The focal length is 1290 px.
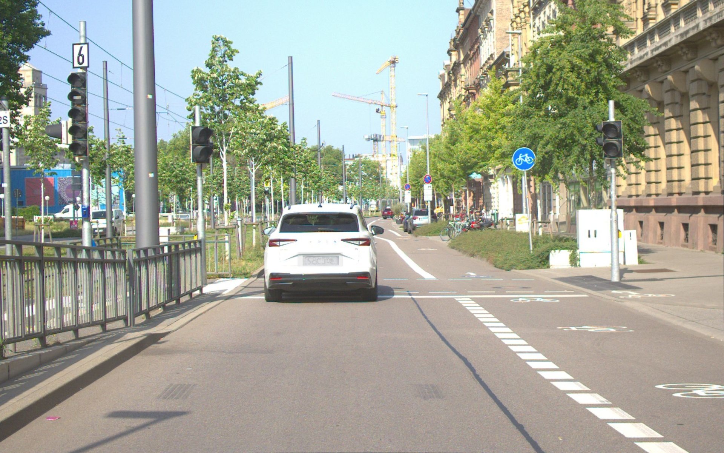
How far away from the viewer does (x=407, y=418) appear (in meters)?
9.22

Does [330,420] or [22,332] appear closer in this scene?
[330,420]

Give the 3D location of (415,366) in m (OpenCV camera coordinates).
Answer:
(0.53, 1.35, 12.15)

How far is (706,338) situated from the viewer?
14.6 meters

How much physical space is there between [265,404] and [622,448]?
288 centimetres

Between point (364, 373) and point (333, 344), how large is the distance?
8.01 ft

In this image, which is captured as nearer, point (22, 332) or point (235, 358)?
point (22, 332)

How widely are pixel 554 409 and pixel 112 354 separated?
449cm

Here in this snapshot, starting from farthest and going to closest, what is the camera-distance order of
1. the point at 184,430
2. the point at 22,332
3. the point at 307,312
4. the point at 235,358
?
the point at 307,312 → the point at 235,358 → the point at 22,332 → the point at 184,430

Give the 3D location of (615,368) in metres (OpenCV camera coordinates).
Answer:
(2.37, 1.35, 11.98)

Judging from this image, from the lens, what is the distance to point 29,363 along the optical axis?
1056 cm

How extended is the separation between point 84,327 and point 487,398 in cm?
487

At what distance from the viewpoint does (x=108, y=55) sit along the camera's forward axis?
817 inches

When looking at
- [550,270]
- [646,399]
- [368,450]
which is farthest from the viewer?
[550,270]

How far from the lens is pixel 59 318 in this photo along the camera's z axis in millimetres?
12269

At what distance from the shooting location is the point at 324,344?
14.0m

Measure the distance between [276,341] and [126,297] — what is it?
2292 mm

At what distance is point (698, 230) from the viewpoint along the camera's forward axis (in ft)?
134

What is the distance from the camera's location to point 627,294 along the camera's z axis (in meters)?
21.5

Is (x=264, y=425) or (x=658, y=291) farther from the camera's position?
(x=658, y=291)

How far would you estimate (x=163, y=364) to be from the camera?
12.2 m

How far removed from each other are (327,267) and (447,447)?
1153cm

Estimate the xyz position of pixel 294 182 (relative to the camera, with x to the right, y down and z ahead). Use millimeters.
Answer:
(-3312, -1995, 65389)
